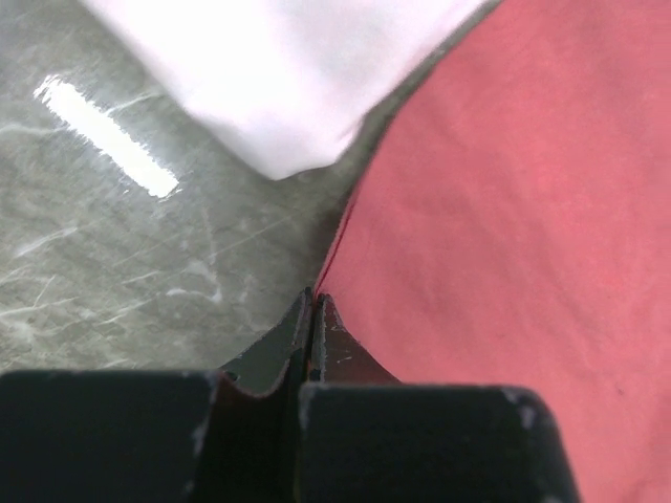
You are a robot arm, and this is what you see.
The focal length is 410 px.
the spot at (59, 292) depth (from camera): 17.6 cm
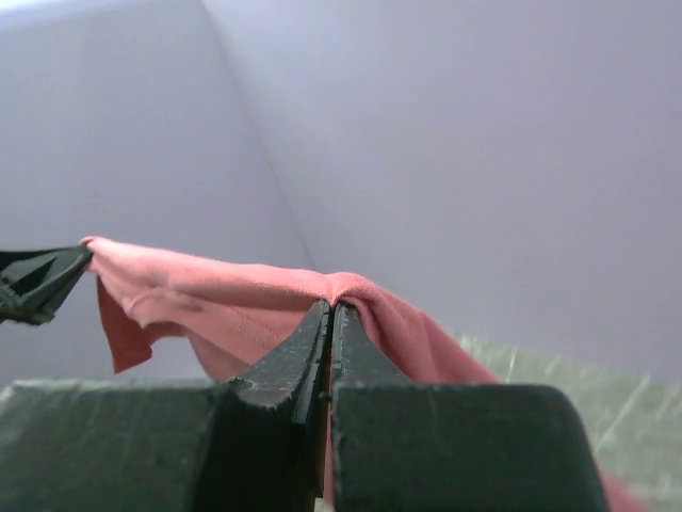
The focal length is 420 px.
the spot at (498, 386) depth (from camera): 3.4 cm
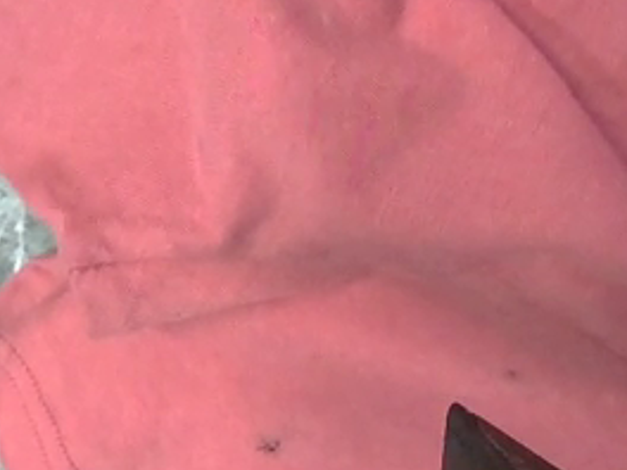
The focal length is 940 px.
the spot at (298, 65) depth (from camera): 19.3 cm
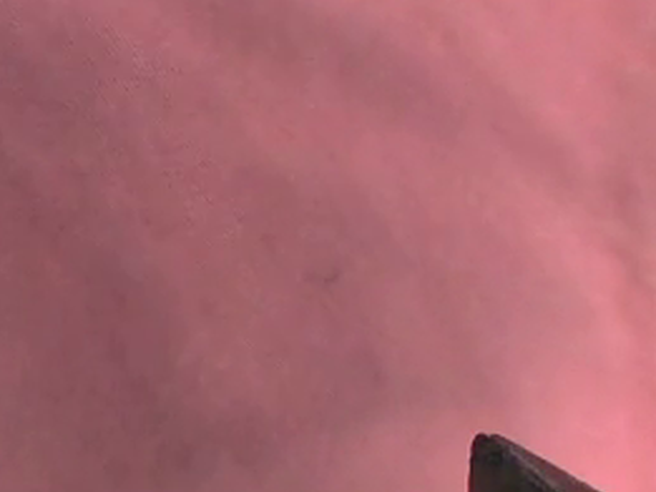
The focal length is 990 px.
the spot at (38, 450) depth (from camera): 16.3 cm
